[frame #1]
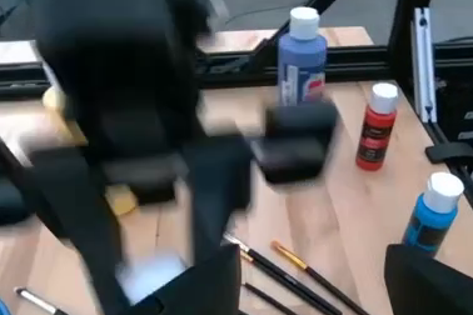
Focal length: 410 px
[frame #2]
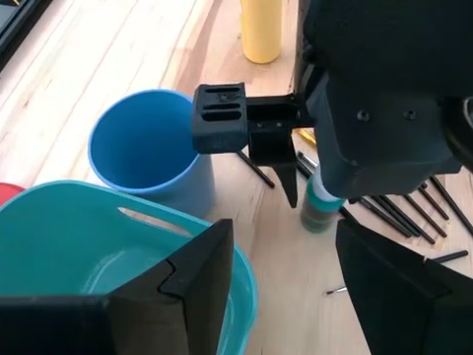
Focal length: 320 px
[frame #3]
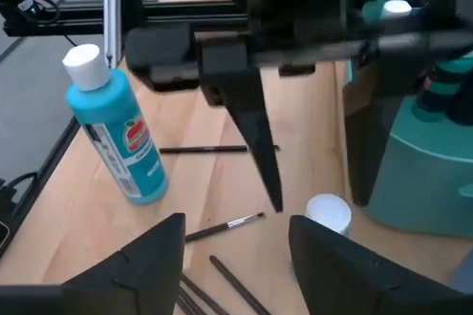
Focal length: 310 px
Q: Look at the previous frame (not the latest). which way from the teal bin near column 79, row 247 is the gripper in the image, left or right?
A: right
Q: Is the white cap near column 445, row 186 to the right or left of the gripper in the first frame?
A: right
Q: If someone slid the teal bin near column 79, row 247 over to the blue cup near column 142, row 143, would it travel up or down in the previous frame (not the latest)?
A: up
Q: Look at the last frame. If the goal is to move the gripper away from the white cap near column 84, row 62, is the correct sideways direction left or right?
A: right
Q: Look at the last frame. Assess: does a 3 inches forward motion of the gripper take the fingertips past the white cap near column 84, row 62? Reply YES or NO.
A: NO
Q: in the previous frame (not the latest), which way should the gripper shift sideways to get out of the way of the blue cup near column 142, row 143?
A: right
